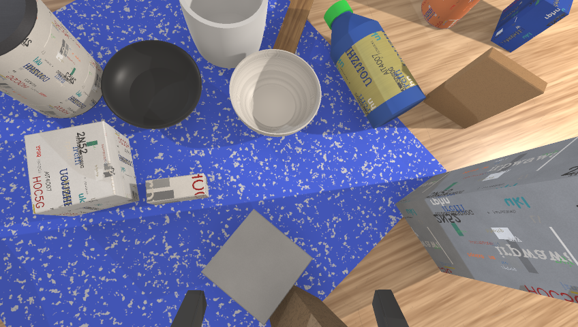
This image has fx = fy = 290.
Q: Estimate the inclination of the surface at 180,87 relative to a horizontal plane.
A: About 0 degrees
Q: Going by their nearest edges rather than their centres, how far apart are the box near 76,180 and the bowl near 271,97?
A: About 4.2 in
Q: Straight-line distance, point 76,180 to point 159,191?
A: About 2.4 in
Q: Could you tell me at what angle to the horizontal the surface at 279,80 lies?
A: About 44 degrees
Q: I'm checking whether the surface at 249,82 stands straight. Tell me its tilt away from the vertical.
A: About 40 degrees
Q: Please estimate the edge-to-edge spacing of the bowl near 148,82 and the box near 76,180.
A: About 0.4 in
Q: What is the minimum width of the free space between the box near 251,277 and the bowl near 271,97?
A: About 2.8 in
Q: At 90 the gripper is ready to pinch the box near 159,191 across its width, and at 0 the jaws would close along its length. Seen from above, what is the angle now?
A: About 9 degrees
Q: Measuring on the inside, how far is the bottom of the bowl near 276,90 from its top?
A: About 1.4 in
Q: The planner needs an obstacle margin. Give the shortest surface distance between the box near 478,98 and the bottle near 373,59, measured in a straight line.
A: About 1.2 in
